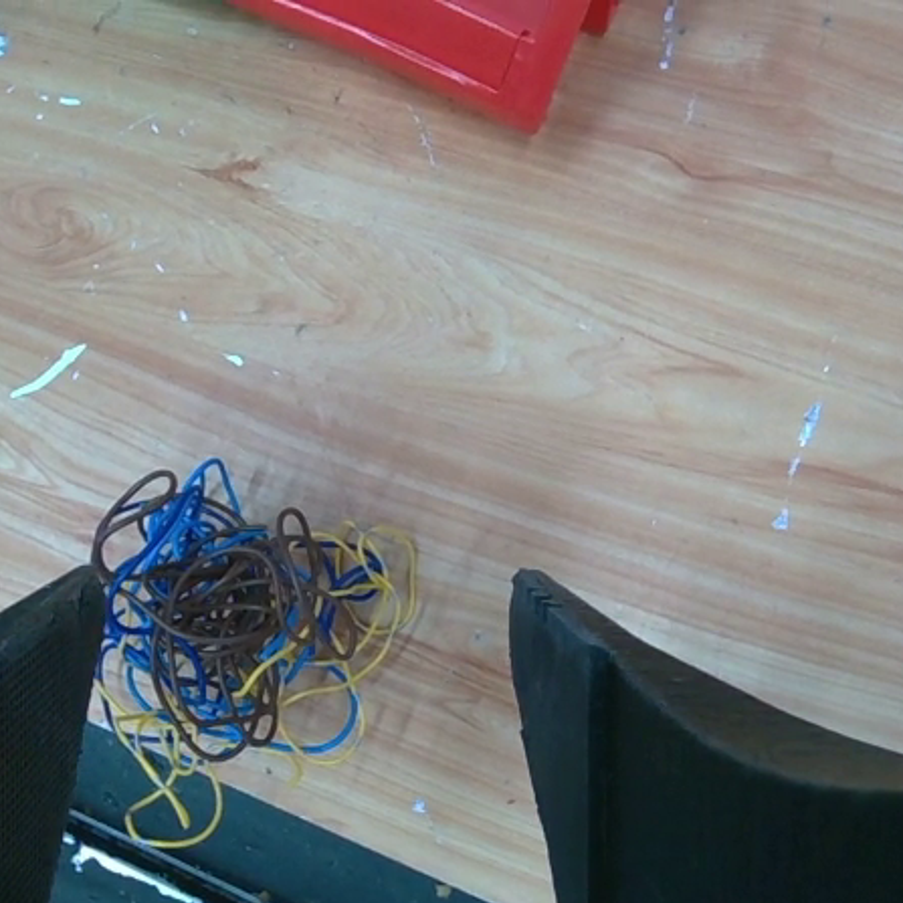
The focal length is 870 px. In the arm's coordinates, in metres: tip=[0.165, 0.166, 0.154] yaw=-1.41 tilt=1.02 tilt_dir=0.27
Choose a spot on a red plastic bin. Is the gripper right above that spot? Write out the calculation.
Red plastic bin: pixel (479, 49)
Spot straight below the gripper: (401, 599)
Error right in the image ~ 0.030 m
Error up in the image ~ 0.167 m
Image right, in the arm's axes = (cos(yaw), sin(yaw)) = (cos(-1.41), sin(-1.41)) = (0.160, -0.987)
Image up, in the arm's axes = (-sin(yaw), cos(yaw)) = (0.987, 0.160)
Move = error right * image right + error up * image up = 0.030 * (0.160, -0.987) + 0.167 * (0.987, 0.160) = (0.170, -0.003) m
Goal = tip + move = (0.165, 0.166) + (0.170, -0.003) = (0.335, 0.163) m
Distance to move = sqrt(0.170**2 + (-0.003)**2) = 0.170 m
Lined up (within 0.02 m)? 0.170 >= 0.02, so no
